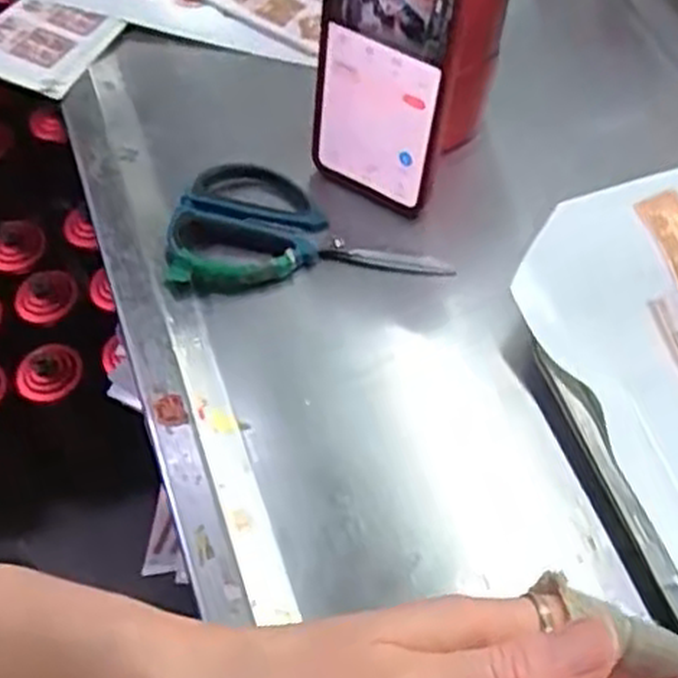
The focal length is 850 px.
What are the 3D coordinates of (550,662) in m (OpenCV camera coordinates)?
(0.057, 0.087, 0.216)

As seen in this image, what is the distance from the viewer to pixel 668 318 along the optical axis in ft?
1.523

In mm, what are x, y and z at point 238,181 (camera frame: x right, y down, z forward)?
(-61, -95, 539)

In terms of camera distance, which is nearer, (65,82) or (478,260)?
(478,260)

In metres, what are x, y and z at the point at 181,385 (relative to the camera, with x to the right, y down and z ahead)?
(-0.084, 0.026, 0.461)

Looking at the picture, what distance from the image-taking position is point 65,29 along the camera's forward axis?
0.624 m

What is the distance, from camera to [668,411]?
0.438 metres

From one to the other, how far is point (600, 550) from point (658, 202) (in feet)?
0.686

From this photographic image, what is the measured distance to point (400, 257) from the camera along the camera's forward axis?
0.510 m

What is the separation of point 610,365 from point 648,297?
5.2cm

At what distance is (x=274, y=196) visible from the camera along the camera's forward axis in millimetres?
533

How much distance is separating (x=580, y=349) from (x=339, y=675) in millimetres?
271

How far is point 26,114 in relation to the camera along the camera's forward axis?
1.170 m

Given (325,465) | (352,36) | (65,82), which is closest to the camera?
(325,465)

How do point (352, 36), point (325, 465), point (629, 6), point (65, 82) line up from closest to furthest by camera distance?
1. point (325, 465)
2. point (352, 36)
3. point (65, 82)
4. point (629, 6)

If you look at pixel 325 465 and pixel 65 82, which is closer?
pixel 325 465

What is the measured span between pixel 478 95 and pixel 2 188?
0.808m

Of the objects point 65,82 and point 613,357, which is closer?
point 613,357

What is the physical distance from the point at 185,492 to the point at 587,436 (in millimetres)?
207

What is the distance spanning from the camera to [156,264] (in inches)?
19.79

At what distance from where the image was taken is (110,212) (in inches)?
21.23

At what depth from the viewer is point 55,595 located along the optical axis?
26.8cm

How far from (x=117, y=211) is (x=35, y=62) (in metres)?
0.148
